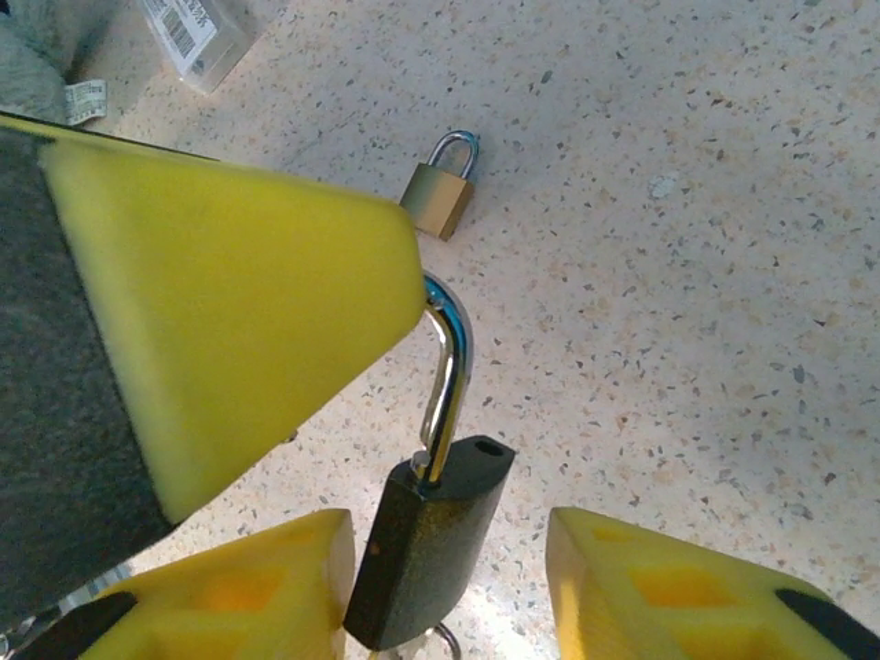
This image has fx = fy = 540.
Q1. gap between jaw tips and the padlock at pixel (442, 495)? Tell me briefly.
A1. The padlock at pixel (442, 495) is 1.8 centimetres away.

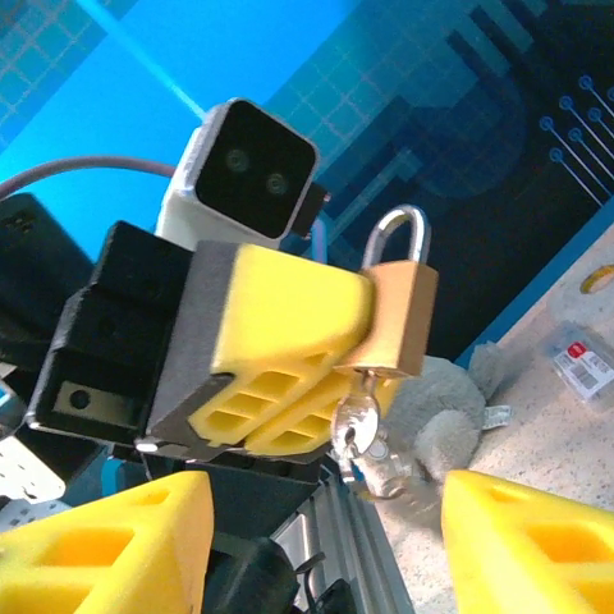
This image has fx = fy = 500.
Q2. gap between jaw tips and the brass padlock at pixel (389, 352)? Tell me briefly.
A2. The brass padlock is 3.2 centimetres away.

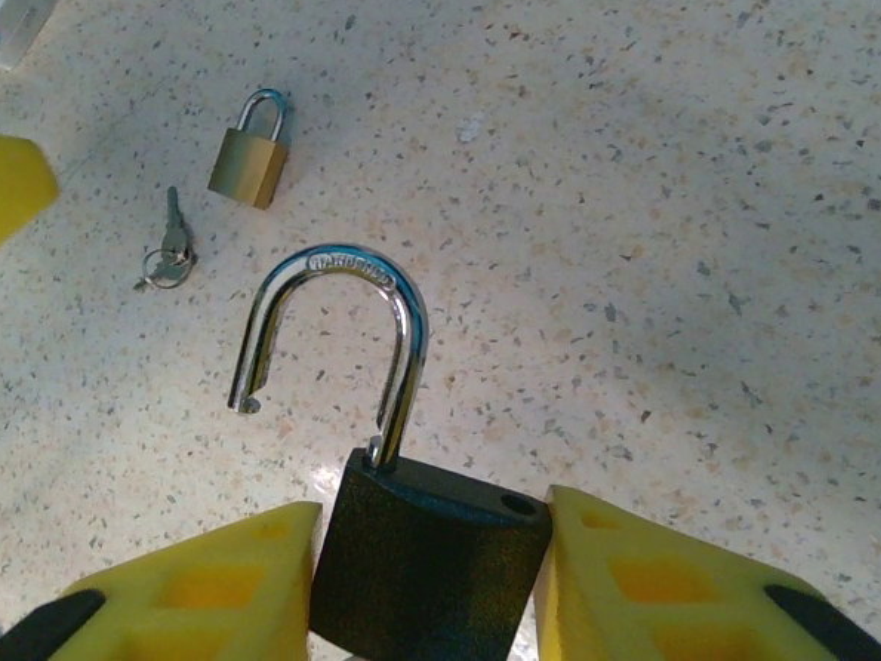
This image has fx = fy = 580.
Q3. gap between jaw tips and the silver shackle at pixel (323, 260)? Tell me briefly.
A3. The silver shackle at pixel (323, 260) is 4.6 centimetres away.

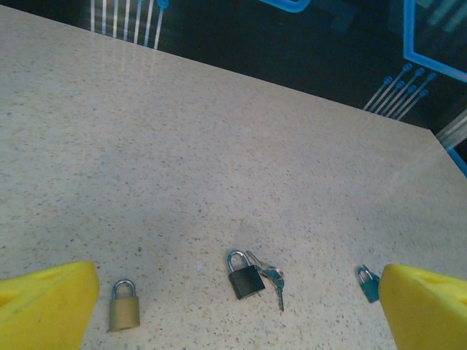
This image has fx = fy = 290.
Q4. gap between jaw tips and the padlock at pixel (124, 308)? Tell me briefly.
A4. The padlock at pixel (124, 308) is 19.8 centimetres away.

